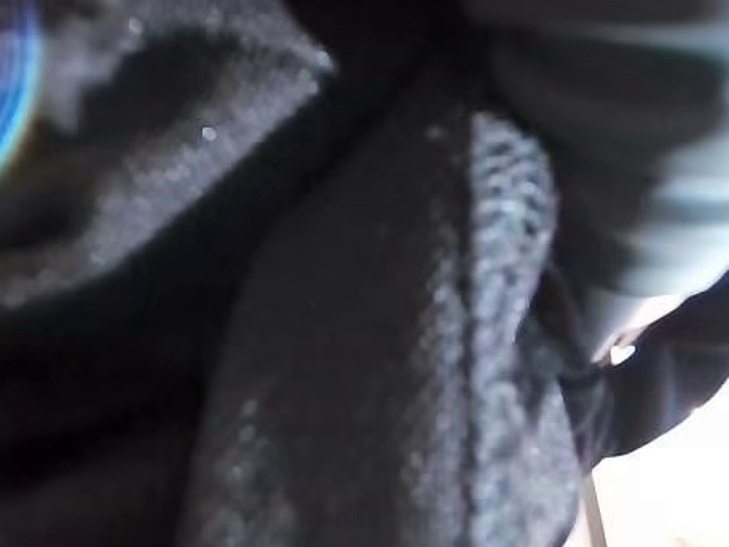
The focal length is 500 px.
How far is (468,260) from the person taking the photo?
0.06m

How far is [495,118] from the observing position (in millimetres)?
67

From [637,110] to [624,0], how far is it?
1.3cm

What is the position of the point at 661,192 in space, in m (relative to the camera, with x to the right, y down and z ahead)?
(0.039, -0.011, 0.069)

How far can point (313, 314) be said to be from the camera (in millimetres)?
62

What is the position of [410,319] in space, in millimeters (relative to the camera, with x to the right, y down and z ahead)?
(5, 5, 57)

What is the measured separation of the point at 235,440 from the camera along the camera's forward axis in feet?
0.18

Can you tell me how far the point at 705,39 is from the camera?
52mm

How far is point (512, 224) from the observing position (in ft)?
0.21

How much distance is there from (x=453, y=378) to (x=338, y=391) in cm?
1.3

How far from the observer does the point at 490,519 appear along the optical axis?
0.164 ft

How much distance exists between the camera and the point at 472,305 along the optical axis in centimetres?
5.7

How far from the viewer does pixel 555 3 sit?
5.5cm

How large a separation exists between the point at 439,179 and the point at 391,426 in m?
0.03

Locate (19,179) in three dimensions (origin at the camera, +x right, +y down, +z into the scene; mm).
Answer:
(-44, -12, 63)

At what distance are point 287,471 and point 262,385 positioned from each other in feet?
0.04

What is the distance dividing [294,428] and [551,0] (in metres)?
0.05
